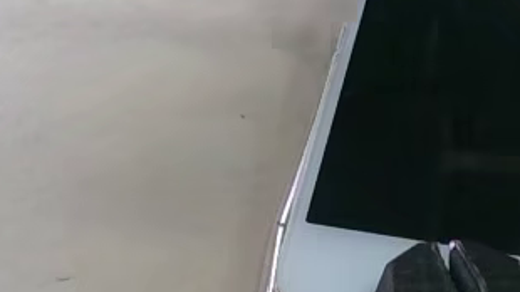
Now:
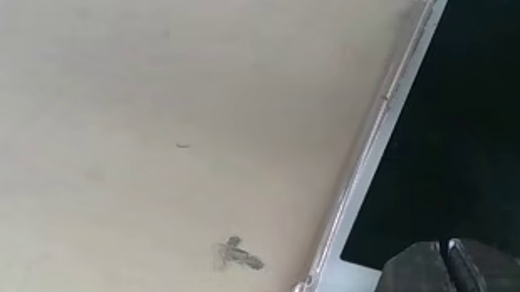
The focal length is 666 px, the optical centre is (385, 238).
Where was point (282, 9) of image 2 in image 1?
[164, 76]
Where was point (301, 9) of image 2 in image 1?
[186, 72]
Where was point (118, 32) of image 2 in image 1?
out of view
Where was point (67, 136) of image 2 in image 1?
out of view
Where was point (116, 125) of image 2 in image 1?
out of view
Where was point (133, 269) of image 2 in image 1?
out of view
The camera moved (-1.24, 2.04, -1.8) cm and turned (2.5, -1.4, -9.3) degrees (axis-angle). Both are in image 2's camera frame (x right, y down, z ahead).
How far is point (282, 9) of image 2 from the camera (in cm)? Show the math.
In image 1: (164, 76)
Lens distortion: small
Corrected for the turn = (164, 76) rotated by (-2.5, 1.4, 9.3) degrees = (210, 76)
Parallax in x = 210 - 282 = -72 px
Pixels from centre = 210 - 385 = -175 px
Depth = (focal length * move right - pixels from centre * move ahead) / parallax = (666 * (-1.24) - (-175) * (-1.8)) / (-72) = (-825.84 - 315) / (-72) = -1140.84 / (-72) = 15.8 cm
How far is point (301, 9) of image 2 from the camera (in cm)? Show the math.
In image 1: (186, 72)
Lens distortion: small
Corrected for the turn = (186, 72) rotated by (-2.5, 1.4, 9.3) degrees = (232, 75)
Parallax in x = 232 - 301 = -69 px
Pixels from centre = 232 - 385 = -153 px
Depth = (focal length * move right - pixels from centre * move ahead) / parallax = (666 * (-1.24) - (-153) * (-1.8)) / (-69) = (-825.84 - 275.4) / (-69) = -1101.24 / (-69) = 16.0 cm
